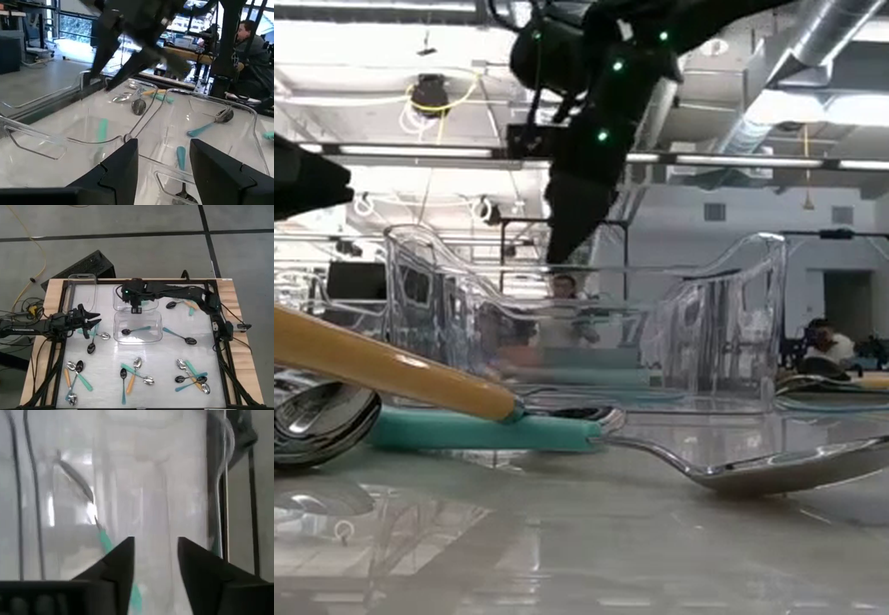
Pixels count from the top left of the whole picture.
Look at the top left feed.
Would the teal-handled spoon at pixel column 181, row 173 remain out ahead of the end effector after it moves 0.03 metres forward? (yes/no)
yes
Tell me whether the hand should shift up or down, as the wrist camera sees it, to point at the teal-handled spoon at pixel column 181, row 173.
down
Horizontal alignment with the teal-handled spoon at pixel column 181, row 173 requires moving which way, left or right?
right
